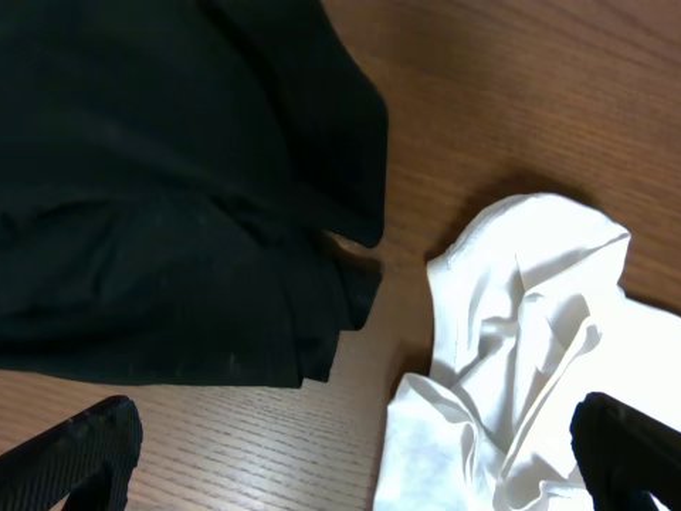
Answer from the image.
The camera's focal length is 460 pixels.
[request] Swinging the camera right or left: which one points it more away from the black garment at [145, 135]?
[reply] right
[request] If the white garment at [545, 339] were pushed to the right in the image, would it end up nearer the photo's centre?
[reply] no
